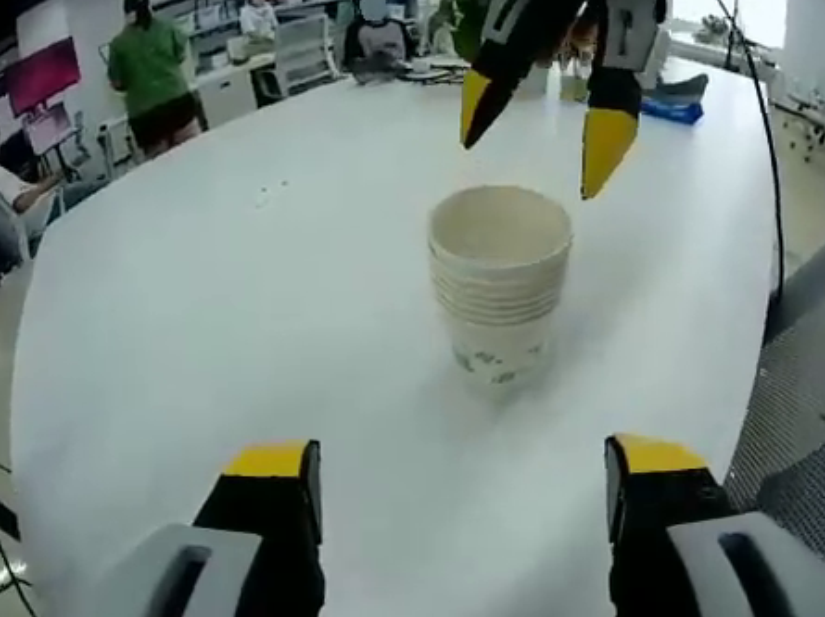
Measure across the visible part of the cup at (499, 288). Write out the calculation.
Actual size: about 6.7 cm
Opposite edges: (434, 288), (562, 288)
Apparent size = 562 - 434 = 128 px
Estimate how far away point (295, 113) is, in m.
0.885
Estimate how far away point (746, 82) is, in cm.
125.9
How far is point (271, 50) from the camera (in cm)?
262.7
